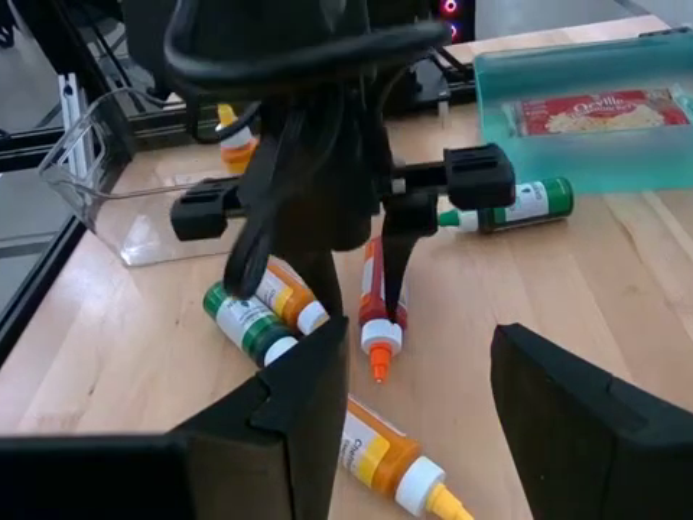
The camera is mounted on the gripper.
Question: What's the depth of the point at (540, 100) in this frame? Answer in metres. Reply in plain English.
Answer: The estimated depth of the point at (540, 100) from the camera is 0.524 meters.

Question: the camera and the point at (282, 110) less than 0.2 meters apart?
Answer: yes

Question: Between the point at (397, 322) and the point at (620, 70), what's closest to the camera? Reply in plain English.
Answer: Of the point at (397, 322) and the point at (620, 70), the shallower in depth is the point at (397, 322).

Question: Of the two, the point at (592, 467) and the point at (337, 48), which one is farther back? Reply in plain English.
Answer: Out of the point at (592, 467) and the point at (337, 48), the one further from the camera is the point at (337, 48).

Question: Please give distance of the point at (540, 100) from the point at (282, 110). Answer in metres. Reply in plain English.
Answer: Going straight from the point at (540, 100) to the point at (282, 110) covers 0.452 meters.

